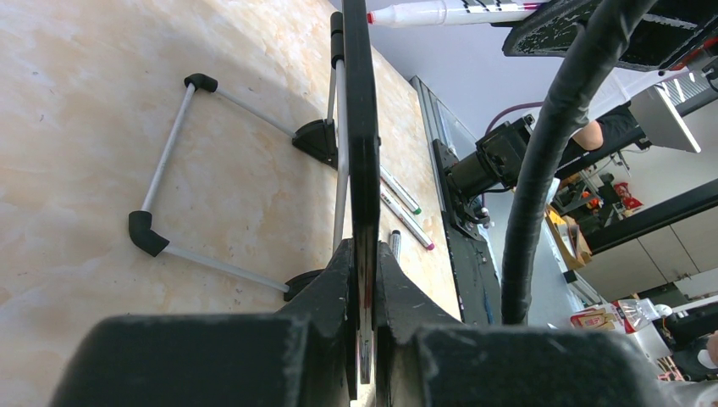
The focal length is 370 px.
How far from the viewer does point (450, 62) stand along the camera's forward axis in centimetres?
77.9

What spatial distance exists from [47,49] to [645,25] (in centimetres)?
31.3

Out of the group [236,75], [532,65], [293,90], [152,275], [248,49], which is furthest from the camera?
[532,65]

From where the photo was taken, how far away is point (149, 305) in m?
0.180

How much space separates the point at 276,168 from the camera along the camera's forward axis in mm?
304

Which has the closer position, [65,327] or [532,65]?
[65,327]

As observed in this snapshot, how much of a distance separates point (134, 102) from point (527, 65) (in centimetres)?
78.1

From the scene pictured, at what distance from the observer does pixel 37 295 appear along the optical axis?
151 mm

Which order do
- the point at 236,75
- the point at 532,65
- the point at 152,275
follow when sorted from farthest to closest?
the point at 532,65 > the point at 236,75 > the point at 152,275

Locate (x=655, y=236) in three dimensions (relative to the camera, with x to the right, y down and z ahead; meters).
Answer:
(2.834, 0.317, 3.527)

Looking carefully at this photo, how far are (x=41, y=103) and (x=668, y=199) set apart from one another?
456.6cm

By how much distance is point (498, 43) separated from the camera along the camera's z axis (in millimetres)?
750

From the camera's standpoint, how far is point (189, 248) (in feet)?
0.692

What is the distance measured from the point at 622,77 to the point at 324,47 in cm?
38.4

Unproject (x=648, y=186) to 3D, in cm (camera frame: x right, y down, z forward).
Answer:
(288.9, -16.9, 369.4)

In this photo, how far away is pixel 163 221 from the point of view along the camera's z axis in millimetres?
208

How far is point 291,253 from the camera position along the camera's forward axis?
0.883 feet

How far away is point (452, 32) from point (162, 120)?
0.647m

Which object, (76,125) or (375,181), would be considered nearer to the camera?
(375,181)

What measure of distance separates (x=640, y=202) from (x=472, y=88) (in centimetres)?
390.3

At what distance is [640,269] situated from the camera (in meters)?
3.598

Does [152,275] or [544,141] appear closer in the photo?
[544,141]

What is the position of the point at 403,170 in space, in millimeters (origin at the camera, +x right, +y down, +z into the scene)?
(52, -44, 495)
